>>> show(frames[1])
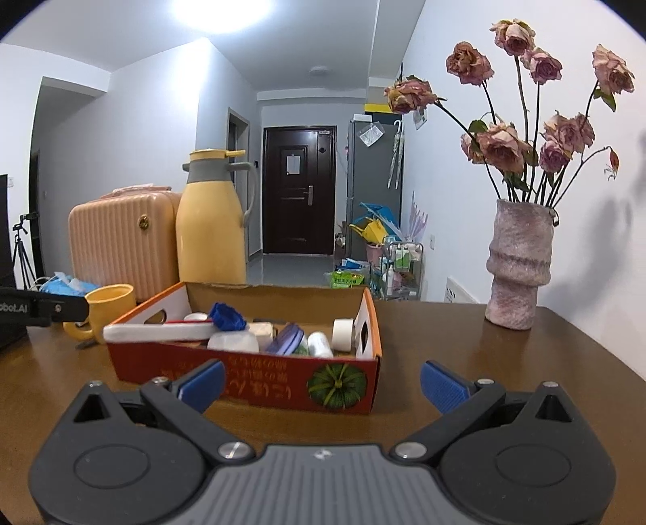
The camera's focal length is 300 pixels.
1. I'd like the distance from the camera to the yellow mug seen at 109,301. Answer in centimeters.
38.4 cm.
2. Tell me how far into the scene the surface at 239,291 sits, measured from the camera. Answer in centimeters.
50.4 cm.
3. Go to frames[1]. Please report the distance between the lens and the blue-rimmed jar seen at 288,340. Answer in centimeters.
34.7 cm.
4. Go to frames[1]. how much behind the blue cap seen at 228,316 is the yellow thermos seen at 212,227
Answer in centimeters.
11.1 cm.
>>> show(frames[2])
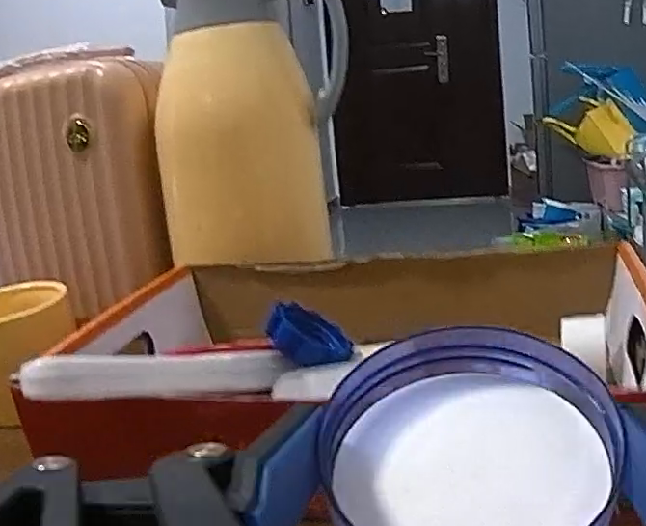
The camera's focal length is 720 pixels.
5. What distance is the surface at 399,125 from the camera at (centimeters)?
479.5 cm.
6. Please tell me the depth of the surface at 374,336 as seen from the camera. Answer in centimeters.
52.5 cm.
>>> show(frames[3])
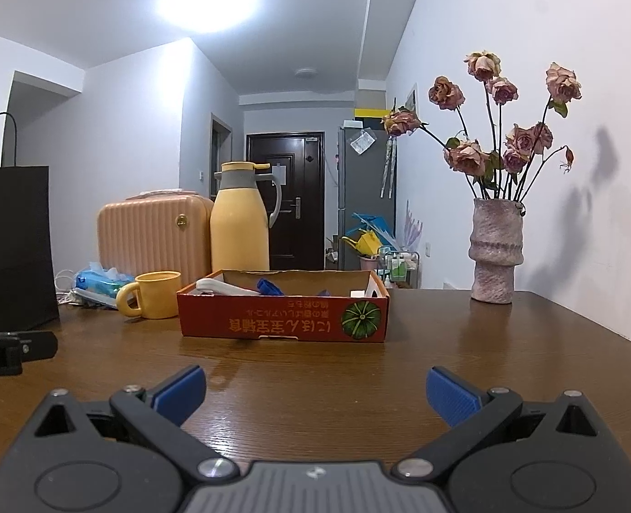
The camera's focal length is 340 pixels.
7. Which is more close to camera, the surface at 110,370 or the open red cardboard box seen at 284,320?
The surface at 110,370.
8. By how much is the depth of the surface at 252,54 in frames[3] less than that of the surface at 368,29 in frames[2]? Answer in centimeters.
140.6 cm.
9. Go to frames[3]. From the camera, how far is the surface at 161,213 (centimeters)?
73.5 cm.
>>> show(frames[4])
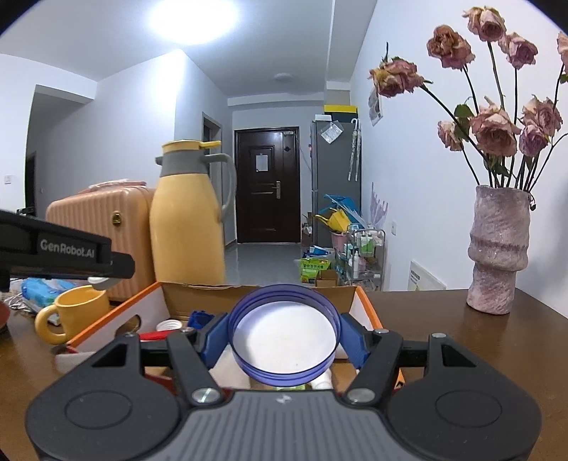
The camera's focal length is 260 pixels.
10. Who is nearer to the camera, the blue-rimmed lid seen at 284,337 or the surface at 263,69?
The blue-rimmed lid seen at 284,337.
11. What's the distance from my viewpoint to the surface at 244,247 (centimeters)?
459.1 cm.
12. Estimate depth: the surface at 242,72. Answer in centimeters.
305.2 cm.
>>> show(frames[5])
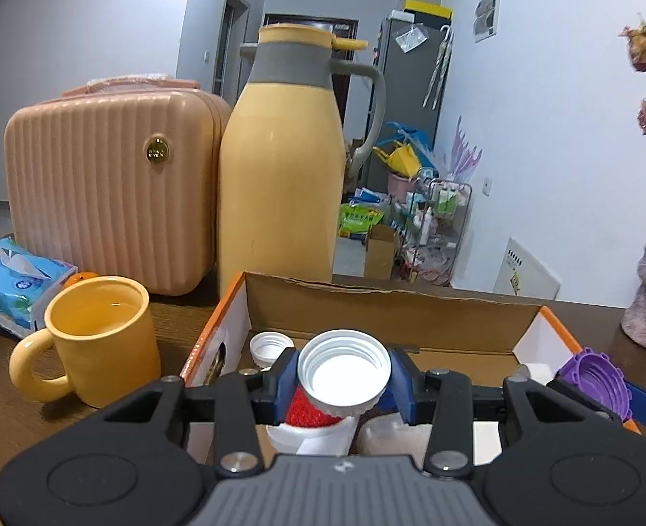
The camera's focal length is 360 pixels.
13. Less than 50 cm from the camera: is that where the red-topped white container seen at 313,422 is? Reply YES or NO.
YES.
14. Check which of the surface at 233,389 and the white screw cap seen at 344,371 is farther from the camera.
The white screw cap seen at 344,371.
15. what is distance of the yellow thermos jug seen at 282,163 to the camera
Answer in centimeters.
33.5 cm.
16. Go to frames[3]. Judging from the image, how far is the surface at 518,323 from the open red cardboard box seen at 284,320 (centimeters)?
44.5 cm.
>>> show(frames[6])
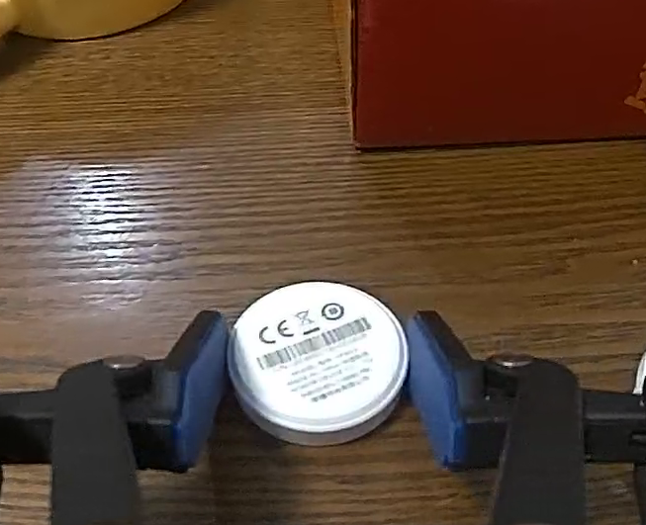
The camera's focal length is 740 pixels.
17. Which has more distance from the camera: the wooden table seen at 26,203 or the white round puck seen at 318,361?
The wooden table.
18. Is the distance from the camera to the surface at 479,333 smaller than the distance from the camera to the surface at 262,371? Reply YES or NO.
NO.
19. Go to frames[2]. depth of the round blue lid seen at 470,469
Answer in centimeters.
13.4 cm.
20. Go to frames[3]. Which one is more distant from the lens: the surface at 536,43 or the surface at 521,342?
The surface at 536,43.
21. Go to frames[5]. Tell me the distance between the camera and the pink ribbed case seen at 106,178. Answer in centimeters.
33.1 cm.
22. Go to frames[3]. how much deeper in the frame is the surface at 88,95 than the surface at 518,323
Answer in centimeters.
221.0 cm.
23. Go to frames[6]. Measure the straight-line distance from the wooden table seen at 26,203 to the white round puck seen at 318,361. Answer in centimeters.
11.0 cm.
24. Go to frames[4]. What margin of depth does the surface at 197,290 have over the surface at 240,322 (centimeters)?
26.8 cm.
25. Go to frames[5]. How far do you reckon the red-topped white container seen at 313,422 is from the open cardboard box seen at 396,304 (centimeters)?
18.1 cm.
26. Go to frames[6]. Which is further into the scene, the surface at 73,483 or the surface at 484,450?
The surface at 484,450.
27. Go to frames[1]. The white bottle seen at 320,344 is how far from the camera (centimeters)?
38.9 cm.
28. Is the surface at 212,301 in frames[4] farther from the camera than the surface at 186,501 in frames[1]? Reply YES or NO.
YES.
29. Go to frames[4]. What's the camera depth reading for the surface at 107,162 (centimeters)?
250.0 cm.
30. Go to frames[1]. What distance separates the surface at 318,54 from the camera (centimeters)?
272.3 cm.
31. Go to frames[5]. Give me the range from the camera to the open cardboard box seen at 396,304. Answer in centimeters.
35.0 cm.
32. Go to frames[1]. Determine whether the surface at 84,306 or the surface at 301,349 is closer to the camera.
The surface at 84,306.
